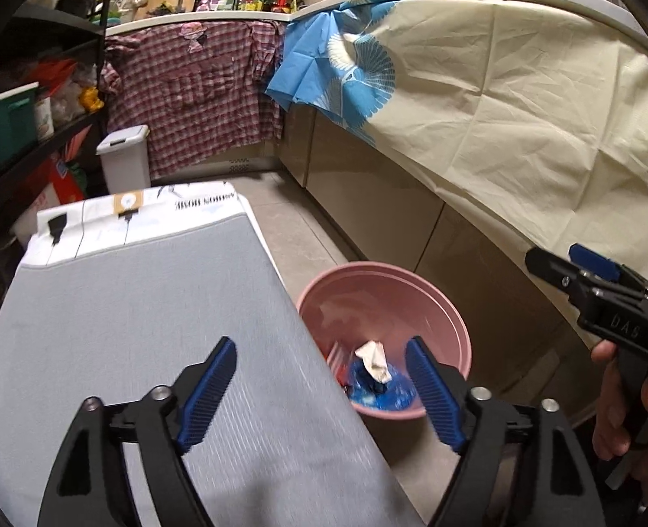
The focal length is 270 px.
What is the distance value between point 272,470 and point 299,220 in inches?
35.94

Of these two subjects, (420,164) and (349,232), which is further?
(349,232)

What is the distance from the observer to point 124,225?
349 millimetres

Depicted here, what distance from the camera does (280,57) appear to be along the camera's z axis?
863mm

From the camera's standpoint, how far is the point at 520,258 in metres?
0.276

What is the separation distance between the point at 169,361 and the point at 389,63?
1.961 feet

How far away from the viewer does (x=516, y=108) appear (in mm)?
246

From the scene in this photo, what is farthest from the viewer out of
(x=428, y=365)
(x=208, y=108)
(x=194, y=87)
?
(x=208, y=108)

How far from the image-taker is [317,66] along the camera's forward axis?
648mm

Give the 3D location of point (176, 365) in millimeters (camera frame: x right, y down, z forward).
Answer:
(-140, 96, 211)

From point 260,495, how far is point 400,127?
536 mm

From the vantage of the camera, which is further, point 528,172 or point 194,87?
point 194,87

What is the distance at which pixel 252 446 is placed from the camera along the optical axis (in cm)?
17.1

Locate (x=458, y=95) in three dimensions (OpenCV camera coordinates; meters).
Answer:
(0.211, -0.265, 0.317)

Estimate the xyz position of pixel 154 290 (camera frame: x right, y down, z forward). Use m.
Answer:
(-0.203, 0.031, 0.272)

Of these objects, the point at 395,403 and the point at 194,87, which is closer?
the point at 395,403

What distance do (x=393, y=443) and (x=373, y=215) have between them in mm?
536

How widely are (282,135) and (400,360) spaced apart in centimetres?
105.9

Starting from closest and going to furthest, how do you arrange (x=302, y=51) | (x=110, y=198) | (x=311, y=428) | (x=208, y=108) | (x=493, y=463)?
(x=493, y=463), (x=311, y=428), (x=110, y=198), (x=302, y=51), (x=208, y=108)

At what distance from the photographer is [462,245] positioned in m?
0.431

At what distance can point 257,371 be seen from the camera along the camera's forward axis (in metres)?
0.222

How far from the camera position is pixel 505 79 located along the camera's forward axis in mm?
243

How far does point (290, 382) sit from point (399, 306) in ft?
0.926
